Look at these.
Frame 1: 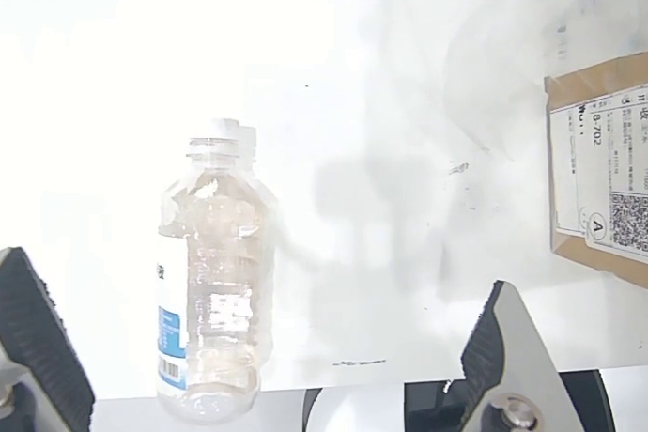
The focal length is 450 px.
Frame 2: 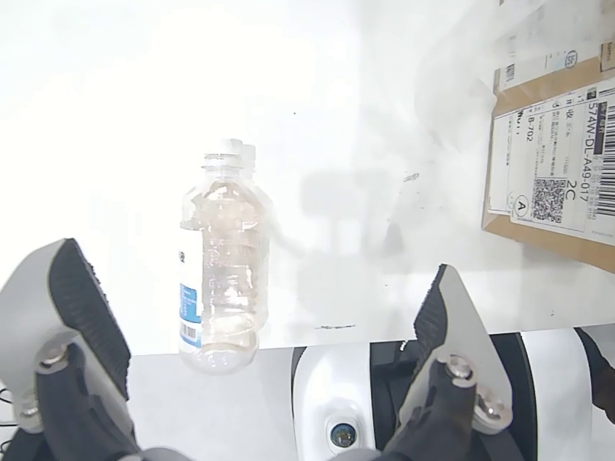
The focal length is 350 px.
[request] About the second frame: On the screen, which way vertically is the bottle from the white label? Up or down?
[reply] Down.
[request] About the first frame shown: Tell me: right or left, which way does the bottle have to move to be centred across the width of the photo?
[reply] Right.
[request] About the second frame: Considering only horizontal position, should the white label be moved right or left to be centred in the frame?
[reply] Left.
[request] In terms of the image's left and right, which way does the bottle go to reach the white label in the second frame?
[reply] Right.
